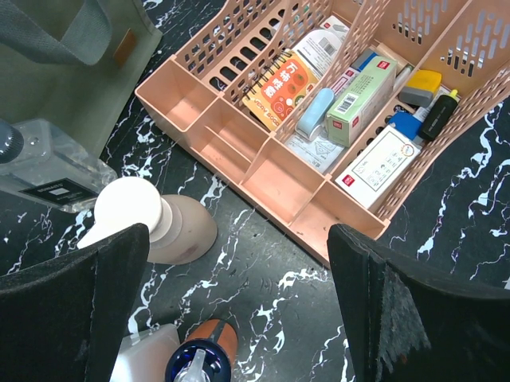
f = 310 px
Input: Is the tool tip left of the rigid peach slotted organiser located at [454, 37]?
A: No
B: Yes
Output: B: Yes
Input: In gripper-forward terms, how far away is the rigid peach slotted organiser from the tips?
A: 314 mm
B: 574 mm
C: 1047 mm
D: 1910 mm
Output: A: 314 mm
Input: How far forward of the tool tip is the smooth beige bottle located at [183, 230], along the tool axis?
A: 41 mm
B: 75 mm
Output: B: 75 mm
Input: Tell me which way, left or right, the TCP should go for the canvas bag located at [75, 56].
A: left
B: right
Output: A: left
Input: Camera-to-white grey-capped bottle located at [46, 169] range?
A: 627 mm
B: 137 mm
C: 1343 mm
D: 293 mm
Output: D: 293 mm
